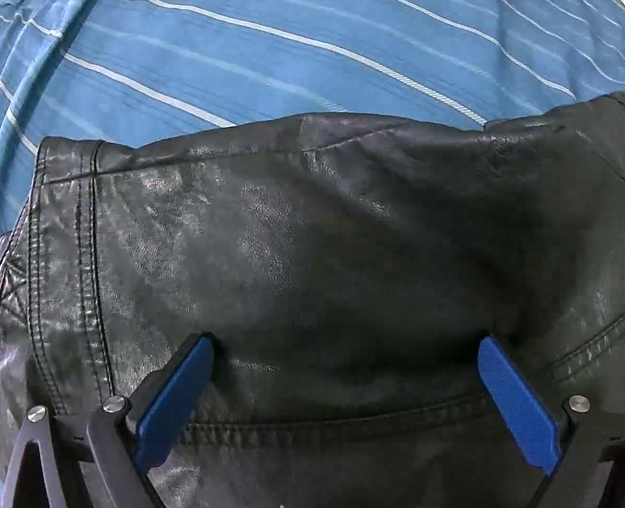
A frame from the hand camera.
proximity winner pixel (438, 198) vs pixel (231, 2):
pixel (438, 198)
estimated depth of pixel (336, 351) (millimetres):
117
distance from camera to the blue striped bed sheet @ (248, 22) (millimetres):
140
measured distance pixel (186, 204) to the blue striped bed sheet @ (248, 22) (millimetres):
106
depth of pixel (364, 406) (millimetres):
115
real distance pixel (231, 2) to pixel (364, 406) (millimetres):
217
